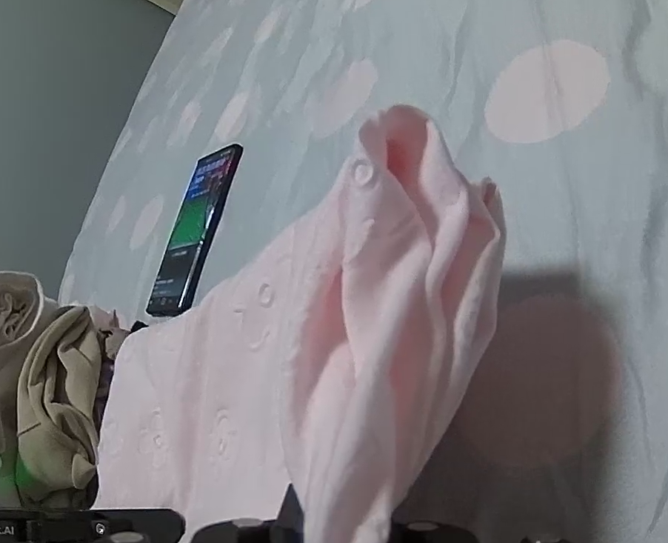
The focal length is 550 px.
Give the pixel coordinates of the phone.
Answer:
[198, 224]

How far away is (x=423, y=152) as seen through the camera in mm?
128

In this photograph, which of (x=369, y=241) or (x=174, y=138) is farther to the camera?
(x=174, y=138)

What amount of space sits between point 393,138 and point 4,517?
0.239 meters

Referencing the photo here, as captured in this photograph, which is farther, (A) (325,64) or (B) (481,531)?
(A) (325,64)

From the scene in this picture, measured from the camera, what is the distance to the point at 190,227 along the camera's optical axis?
1.655ft

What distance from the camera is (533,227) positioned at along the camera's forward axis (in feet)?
0.796

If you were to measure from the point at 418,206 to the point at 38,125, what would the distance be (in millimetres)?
1921

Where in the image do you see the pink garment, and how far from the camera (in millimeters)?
[391,344], 112 millimeters

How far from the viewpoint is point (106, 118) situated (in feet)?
6.066

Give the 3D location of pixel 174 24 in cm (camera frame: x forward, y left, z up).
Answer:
(116.0, 36.3, 58.7)

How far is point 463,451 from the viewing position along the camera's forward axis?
0.221m

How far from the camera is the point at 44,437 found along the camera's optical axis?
0.386 metres

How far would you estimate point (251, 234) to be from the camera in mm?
432

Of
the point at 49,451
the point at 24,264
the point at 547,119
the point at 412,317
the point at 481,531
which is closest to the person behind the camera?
the point at 412,317

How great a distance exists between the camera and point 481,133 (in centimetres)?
29.1

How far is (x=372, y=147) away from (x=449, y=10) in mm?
289

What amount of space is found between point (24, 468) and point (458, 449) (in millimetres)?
368

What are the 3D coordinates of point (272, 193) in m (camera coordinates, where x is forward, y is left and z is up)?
(0.431, 0.048, 0.062)
